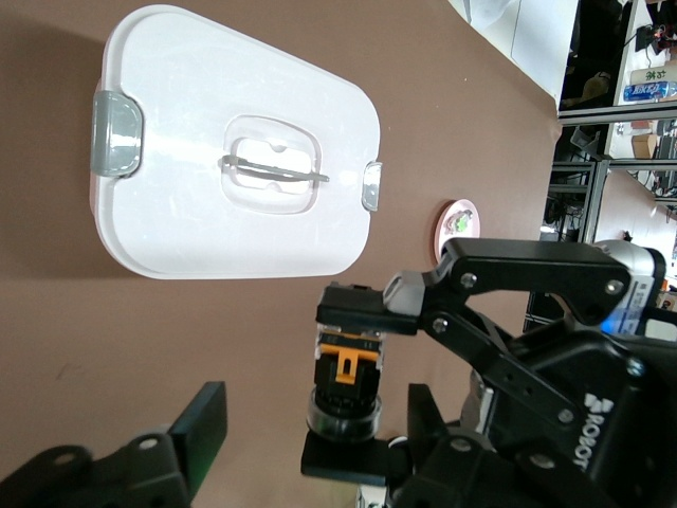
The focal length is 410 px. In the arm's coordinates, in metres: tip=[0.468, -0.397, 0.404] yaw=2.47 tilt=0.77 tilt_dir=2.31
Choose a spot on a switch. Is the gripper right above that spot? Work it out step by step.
Switch: at (345, 380)
Going straight down, the gripper lands at: (77, 268)
Offset right in the image ≈ 0.021 m
Offset up in the image ≈ 0.005 m, after correcting for the viewing angle (in raw pixels, the point is below the landing spot)
Image right, in the arm's axes = (cos(yaw), sin(yaw)) = (cos(2.47), sin(2.47)) = (-0.783, 0.622)
Image up, in the arm's axes = (-sin(yaw), cos(yaw)) = (-0.622, -0.783)
Move = offset right · image right + offset up · image up = 0.021 · (-0.783, 0.622) + 0.005 · (-0.622, -0.783) = (-0.020, 0.009) m
Target = tip + move = (0.468, -0.397) + (-0.020, 0.009) = (0.448, -0.388) m
Length of the move = √((-0.020)² + 0.009²) = 0.022 m
Lined up (within 0.02 m)? 0.022 ≥ 0.02, so no
